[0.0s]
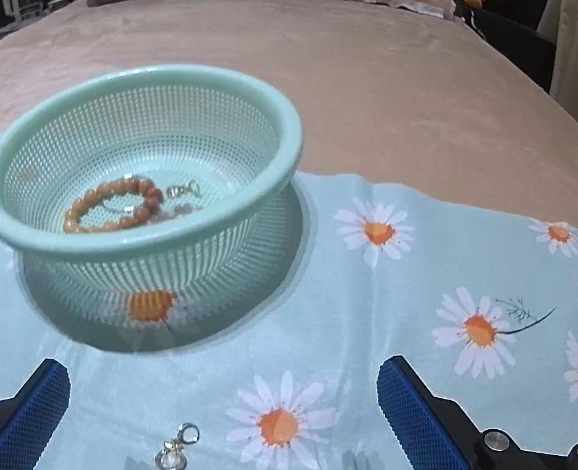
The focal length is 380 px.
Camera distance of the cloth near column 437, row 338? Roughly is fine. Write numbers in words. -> two hundred six millimetres
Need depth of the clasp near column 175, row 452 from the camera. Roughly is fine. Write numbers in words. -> one hundred fifty-four millimetres
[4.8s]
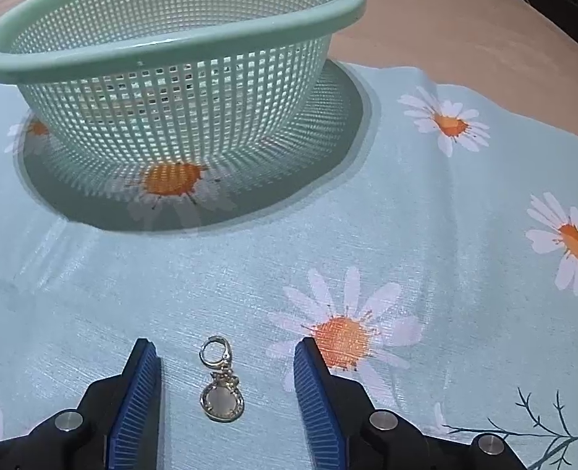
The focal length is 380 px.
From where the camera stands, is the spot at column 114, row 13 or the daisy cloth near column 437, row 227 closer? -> the daisy cloth near column 437, row 227
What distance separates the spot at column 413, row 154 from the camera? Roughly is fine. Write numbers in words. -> one hundred eighty-four millimetres
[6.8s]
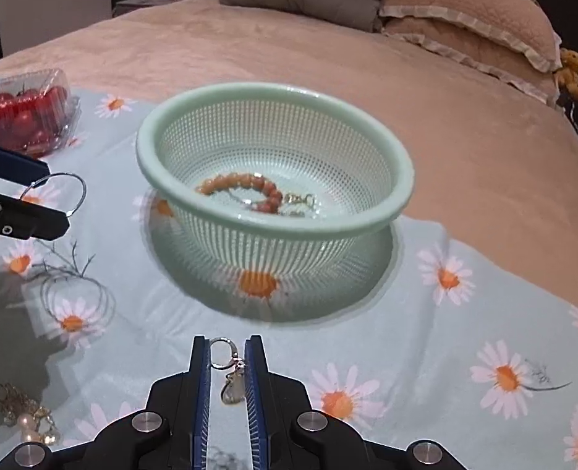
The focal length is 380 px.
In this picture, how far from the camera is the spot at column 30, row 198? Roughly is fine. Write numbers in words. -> two hundred ninety millimetres
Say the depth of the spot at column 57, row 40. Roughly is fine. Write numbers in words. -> seven hundred thirty-eight millimetres
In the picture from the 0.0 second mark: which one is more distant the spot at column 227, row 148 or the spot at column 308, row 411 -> the spot at column 227, row 148
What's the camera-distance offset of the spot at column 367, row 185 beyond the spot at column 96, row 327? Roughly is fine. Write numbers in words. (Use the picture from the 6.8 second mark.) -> one hundred fifteen millimetres
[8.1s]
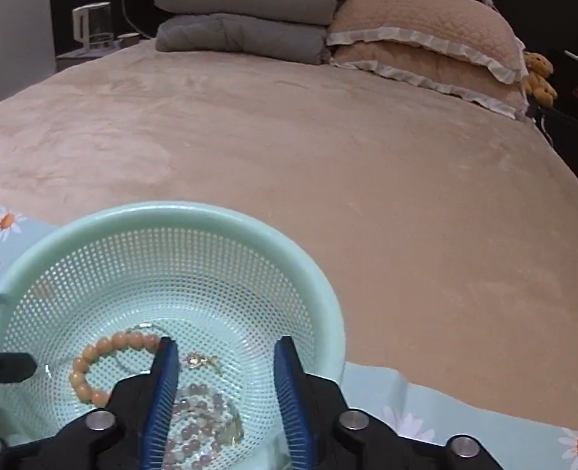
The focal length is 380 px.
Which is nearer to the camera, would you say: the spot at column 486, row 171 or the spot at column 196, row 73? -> the spot at column 486, row 171
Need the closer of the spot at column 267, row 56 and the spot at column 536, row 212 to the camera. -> the spot at column 536, row 212
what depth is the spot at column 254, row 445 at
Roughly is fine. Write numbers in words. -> two hundred three millimetres
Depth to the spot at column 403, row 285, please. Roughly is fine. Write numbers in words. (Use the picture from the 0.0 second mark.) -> two hundred thirty-one millimetres
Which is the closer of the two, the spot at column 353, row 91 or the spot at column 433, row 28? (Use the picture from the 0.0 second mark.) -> the spot at column 353, row 91
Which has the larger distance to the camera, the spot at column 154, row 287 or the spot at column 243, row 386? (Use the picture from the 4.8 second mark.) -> the spot at column 154, row 287
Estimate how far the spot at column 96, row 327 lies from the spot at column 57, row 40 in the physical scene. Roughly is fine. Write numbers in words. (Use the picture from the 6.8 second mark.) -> eight hundred eighty-four millimetres
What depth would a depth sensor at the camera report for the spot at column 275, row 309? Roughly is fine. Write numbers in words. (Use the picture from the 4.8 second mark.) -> one hundred thirty-one millimetres
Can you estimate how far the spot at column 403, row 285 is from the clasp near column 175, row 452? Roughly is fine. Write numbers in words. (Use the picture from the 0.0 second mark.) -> one hundred sixty-three millimetres
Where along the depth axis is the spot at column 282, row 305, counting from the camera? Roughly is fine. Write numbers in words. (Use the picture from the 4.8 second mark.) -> one hundred thirty-two millimetres
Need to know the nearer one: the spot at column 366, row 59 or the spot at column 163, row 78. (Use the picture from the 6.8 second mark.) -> the spot at column 163, row 78
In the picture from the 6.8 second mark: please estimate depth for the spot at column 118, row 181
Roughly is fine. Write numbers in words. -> three hundred twenty-two millimetres
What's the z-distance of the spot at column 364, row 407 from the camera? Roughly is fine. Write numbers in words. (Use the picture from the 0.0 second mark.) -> one hundred seventy-nine millimetres
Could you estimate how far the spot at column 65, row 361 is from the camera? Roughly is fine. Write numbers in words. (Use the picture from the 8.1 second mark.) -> two hundred twenty-four millimetres
